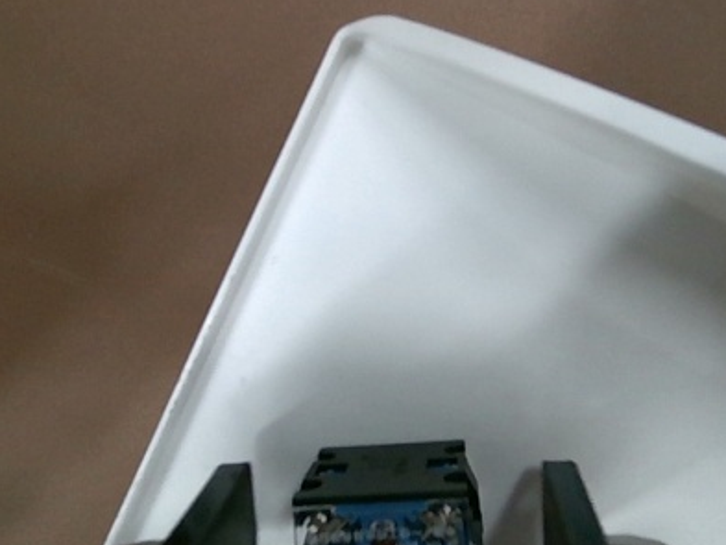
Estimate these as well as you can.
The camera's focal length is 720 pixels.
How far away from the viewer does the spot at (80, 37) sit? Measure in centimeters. About 30.3 centimeters from the camera.
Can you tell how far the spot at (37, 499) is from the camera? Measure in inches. Maybe 13.4 inches.
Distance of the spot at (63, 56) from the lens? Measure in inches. The spot at (63, 56) sits about 12.0 inches away.
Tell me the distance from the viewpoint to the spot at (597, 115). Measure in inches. About 4.3 inches.
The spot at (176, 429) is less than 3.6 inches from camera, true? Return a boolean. False
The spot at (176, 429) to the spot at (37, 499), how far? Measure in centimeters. About 19.7 centimeters, straight-line.
